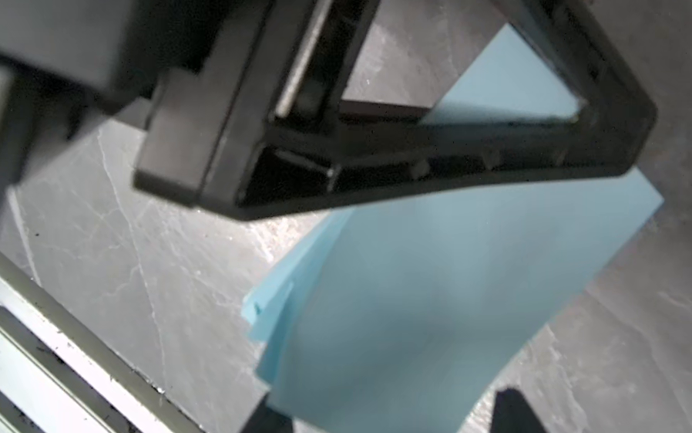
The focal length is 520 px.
The point at column 146, row 329 lies at roughly 24.0 cm from the camera.
Measured in 3D, the distance from the point at column 632, row 352 to the point at column 80, row 184 is 23.5 cm.
The point at column 146, row 329 and the point at column 542, row 137 sit about 20.0 cm from each other.
